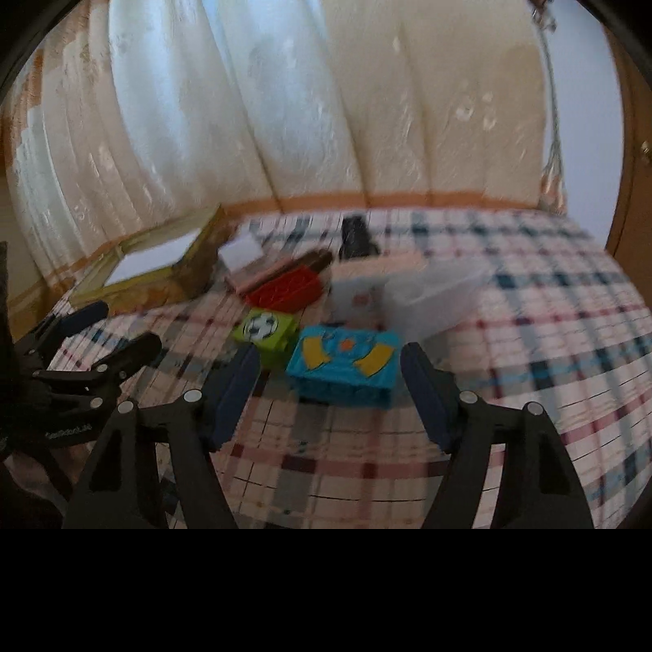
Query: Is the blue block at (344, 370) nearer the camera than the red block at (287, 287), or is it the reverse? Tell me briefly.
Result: Should be the blue block.
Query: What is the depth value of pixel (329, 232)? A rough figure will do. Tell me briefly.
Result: Maybe 332 mm.
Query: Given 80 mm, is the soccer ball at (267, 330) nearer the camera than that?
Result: No.
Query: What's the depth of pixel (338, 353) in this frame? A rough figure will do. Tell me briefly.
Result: Approximately 143 mm.
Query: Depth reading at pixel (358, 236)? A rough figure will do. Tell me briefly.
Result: Roughly 231 mm from the viewpoint.
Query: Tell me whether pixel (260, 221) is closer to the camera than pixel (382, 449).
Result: No.
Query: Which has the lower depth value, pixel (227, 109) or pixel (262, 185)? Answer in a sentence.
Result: That would be pixel (227, 109).
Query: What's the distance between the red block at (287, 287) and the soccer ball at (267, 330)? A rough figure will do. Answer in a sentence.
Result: My estimate is 59 mm.
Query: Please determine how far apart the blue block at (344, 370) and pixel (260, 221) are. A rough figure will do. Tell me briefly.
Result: Straight line: 322 mm.
